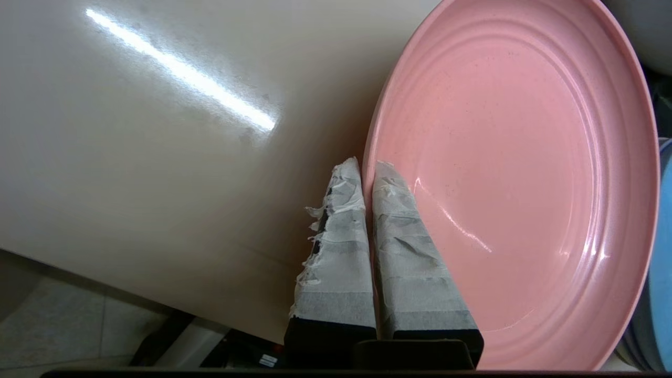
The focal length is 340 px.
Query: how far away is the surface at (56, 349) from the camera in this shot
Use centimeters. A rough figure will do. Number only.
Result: 86
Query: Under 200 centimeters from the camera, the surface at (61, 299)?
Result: Yes.
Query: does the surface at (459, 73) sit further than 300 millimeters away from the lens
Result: No.
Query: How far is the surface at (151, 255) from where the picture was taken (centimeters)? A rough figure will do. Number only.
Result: 14
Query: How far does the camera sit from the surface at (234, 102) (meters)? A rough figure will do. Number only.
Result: 0.15
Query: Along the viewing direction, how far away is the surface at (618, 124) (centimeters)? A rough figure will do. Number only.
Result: 19
